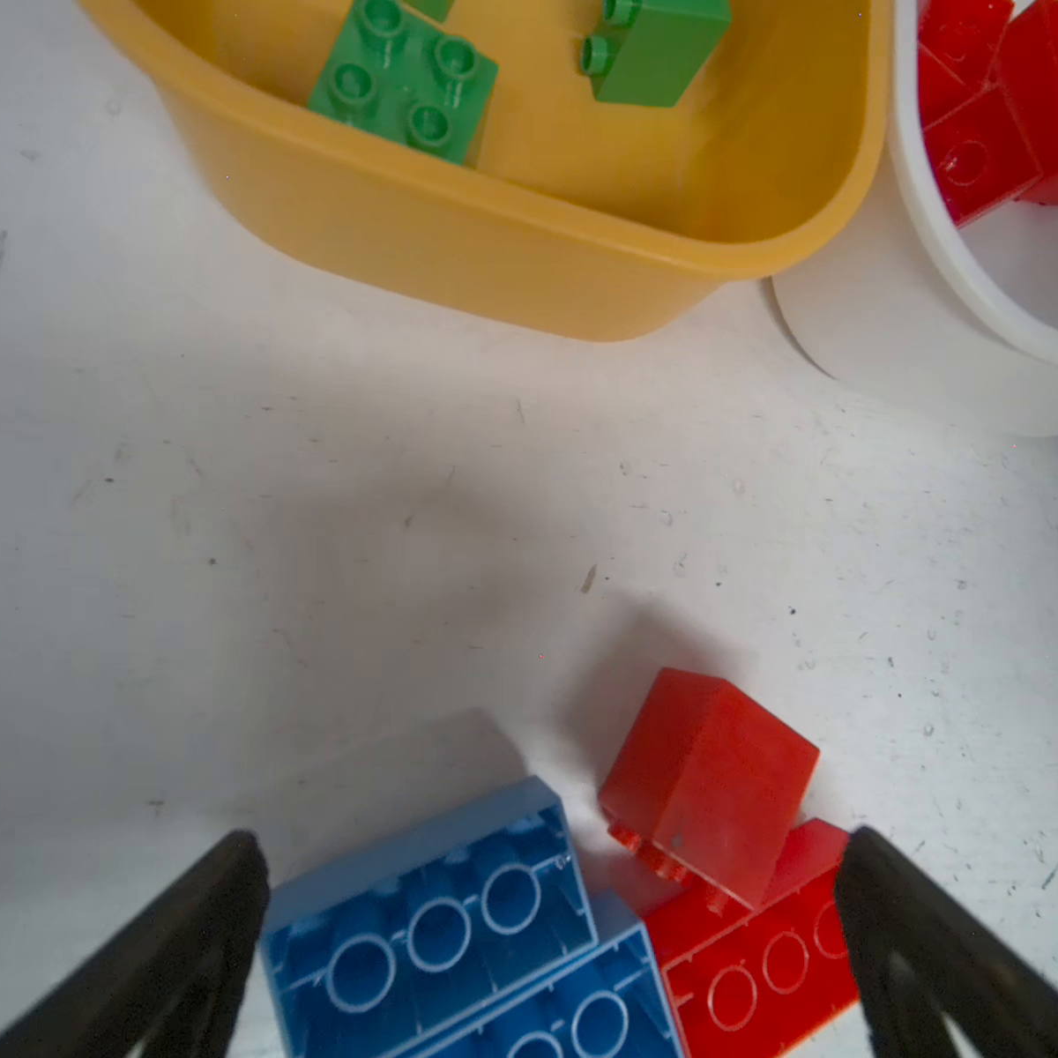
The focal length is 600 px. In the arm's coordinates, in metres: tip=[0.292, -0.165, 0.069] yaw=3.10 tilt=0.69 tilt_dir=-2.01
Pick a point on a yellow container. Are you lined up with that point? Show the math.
Yellow container: at (565, 258)
Spot straight below the gripper: (470, 770)
Offset right in the image ≈ 0.007 m
Offset up in the image ≈ 0.101 m
Image right, in the arm's axes = (cos(yaw), sin(yaw)) = (cos(3.10), sin(3.10)) = (-0.999, 0.042)
Image up, in the arm's axes = (-sin(yaw), cos(yaw)) = (-0.042, -0.999)
Move = offset right × image right + offset up × image up = 0.007 × (-0.999, 0.042) + 0.101 × (-0.042, -0.999) = (-0.011, -0.101) m
Target = tip + move = (0.292, -0.165) + (-0.011, -0.101) = (0.281, -0.266) m
Length of the move = √((-0.011)² + (-0.101)²) = 0.102 m
Lined up (within 0.02 m)? 0.102 ≥ 0.02, so no
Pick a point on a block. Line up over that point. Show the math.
Block: at (442, 916)
Spot straight below the gripper: (470, 770)
Offset right in the image ≈ -0.009 m
Offset up in the image ≈ -0.022 m
Image right, in the arm's axes = (cos(yaw), sin(yaw)) = (cos(3.10), sin(3.10)) = (-0.999, 0.042)
Image up, in the arm's axes = (-sin(yaw), cos(yaw)) = (-0.042, -0.999)
Move = offset right × image right + offset up × image up = -0.009 × (-0.999, 0.042) + (-0.022) × (-0.042, -0.999) = (0.010, 0.022) m
Target = tip + move = (0.292, -0.165) + (0.010, 0.022) = (0.302, -0.143) m
Length of the move = √(0.010² + 0.022²) = 0.024 m
Lined up to begin with (within 0.02 m)? 0.024 ≥ 0.02, so no
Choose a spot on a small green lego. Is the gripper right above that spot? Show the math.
Small green lego: at (648, 49)
Spot straight below the gripper: (470, 770)
Offset right in the image ≈ 0.043 m
Offset up in the image ≈ 0.184 m
Image right, in the arm's axes = (cos(yaw), sin(yaw)) = (cos(3.10), sin(3.10)) = (-0.999, 0.042)
Image up, in the arm's axes = (-sin(yaw), cos(yaw)) = (-0.042, -0.999)
Move = offset right × image right + offset up × image up = 0.043 × (-0.999, 0.042) + 0.184 × (-0.042, -0.999) = (-0.051, -0.182) m
Target = tip + move = (0.292, -0.165) + (-0.051, -0.182) = (0.241, -0.347) m
Length of the move = √((-0.051)² + (-0.182)²) = 0.189 m
Lined up (within 0.02 m)? 0.189 ≥ 0.02, so no
